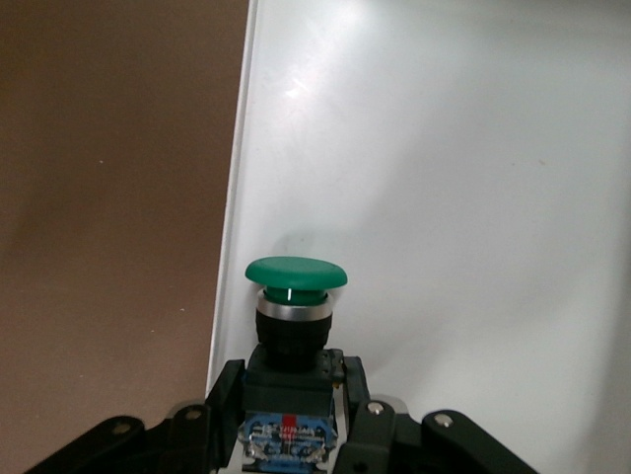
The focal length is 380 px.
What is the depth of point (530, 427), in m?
0.178
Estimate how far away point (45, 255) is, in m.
0.254
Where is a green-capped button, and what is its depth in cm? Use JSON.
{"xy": [297, 280], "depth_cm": 13.2}
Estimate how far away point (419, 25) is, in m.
0.162
